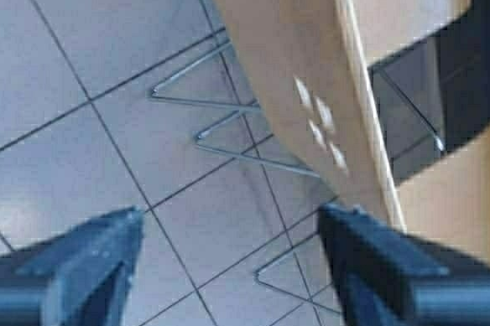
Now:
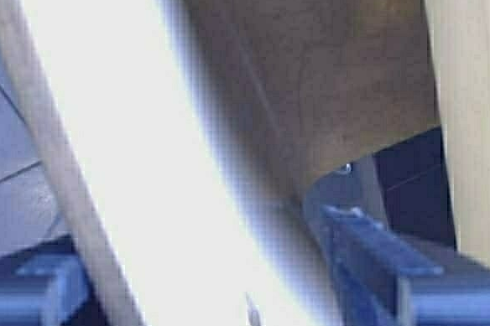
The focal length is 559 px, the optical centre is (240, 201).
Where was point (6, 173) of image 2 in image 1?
[28, 130]
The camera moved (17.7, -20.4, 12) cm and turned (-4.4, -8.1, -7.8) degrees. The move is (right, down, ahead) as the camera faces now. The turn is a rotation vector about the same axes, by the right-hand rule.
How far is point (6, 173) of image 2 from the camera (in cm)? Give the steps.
Match in image 1: (28, 130)
Lens distortion: small
Corrected for the turn = (28, 130) rotated by (4.4, 8.1, 7.8) degrees = (126, 67)
Disparity in x = 126 − 6 = 120 px
Pixels from centre = 126 − 240 = -114 px
Depth = (focal length × move right − pixels from centre × move ahead) / disparity = (559 × 17.7 − (-114) × 12) / 120 = (9894.3 − (-1368)) / 120 = 11262.3 / 120 = 93.9 cm
